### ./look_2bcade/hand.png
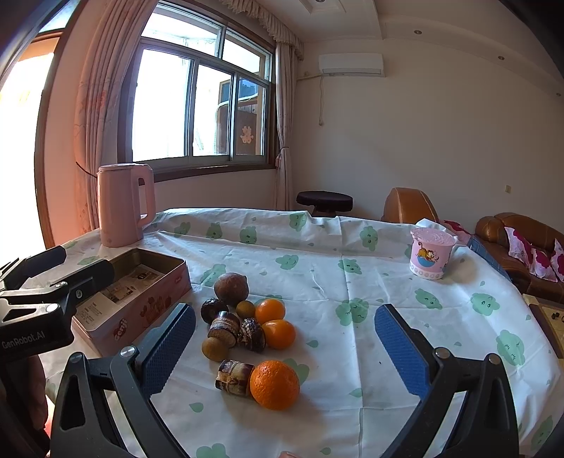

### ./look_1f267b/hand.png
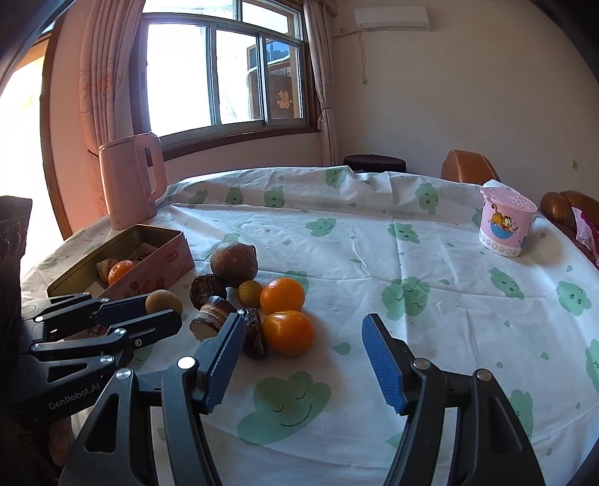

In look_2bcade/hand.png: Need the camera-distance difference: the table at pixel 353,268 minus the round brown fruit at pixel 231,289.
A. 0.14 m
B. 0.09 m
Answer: A
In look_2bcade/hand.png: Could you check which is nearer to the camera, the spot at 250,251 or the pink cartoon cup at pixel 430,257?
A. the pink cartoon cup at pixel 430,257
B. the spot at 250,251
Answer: A
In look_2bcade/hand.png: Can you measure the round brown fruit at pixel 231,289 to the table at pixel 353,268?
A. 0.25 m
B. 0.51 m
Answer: A
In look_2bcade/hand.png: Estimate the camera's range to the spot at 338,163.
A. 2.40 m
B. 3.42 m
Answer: A
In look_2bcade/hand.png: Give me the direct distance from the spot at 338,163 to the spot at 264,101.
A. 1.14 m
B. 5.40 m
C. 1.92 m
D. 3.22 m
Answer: A
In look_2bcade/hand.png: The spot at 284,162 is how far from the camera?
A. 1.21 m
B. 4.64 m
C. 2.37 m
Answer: C
